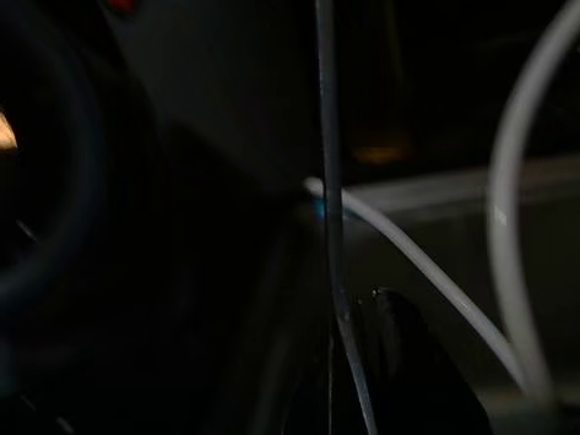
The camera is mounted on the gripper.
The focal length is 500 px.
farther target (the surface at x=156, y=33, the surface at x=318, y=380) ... The surface at x=156, y=33
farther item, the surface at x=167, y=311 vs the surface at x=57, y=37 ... The surface at x=167, y=311
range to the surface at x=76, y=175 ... 8.9 in
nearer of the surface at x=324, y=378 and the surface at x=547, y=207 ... The surface at x=324, y=378
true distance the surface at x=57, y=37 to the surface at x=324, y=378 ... 7.9 in
